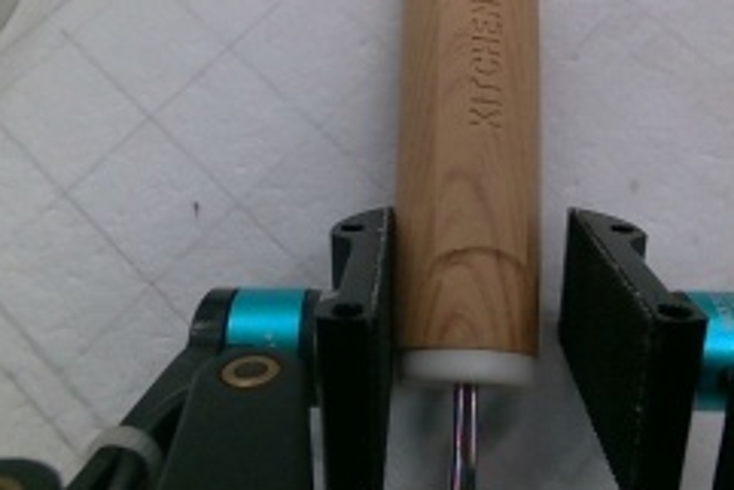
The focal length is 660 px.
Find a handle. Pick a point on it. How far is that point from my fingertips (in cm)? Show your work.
Where the fingertips would meet: at (474, 281), depth ≈ 11.4 cm
Handle: at (473, 101), depth ≈ 9.0 cm
Ahead = object depth − fingertip depth = 9.0 − 11.4 = -2.4 cm
Right of the fingertips ≈ -0.2 cm
Down from the fingertips ≈ -2.6 cm
Distance = √(ahead² + right² + down²) = √((-2.4)² + (-0.2)² + (-2.6)²) = 3.5 cm
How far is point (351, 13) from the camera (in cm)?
12.5
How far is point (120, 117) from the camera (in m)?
0.120
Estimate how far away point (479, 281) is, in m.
0.083
